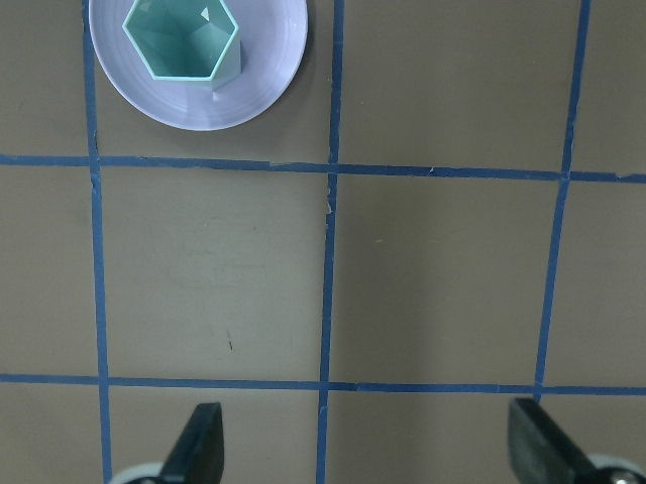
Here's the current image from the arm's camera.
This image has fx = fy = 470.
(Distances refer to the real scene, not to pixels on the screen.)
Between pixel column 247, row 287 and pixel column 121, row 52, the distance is 26 cm.
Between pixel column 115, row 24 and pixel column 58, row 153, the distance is 14 cm.
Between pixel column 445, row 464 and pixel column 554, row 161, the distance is 36 cm.
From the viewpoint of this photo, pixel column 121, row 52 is 45 cm away.
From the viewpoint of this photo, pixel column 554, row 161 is 48 cm away.
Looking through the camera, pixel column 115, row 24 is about 44 cm away.
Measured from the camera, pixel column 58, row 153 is 47 cm away.
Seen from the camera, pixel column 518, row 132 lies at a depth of 48 cm.
